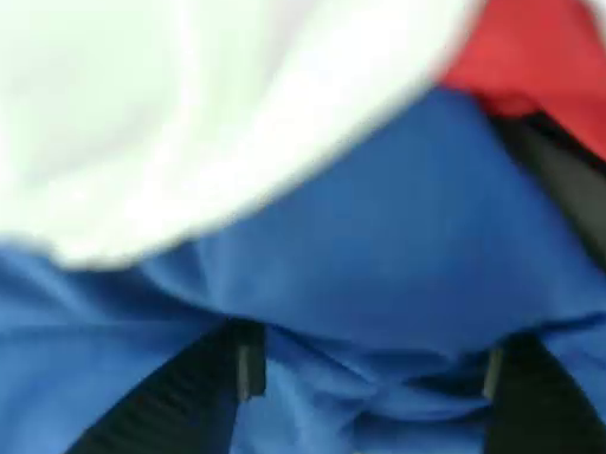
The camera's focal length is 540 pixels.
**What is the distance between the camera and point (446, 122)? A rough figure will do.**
10 centimetres

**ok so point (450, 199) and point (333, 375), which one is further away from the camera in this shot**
point (333, 375)

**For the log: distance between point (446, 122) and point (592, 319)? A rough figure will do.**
6 centimetres

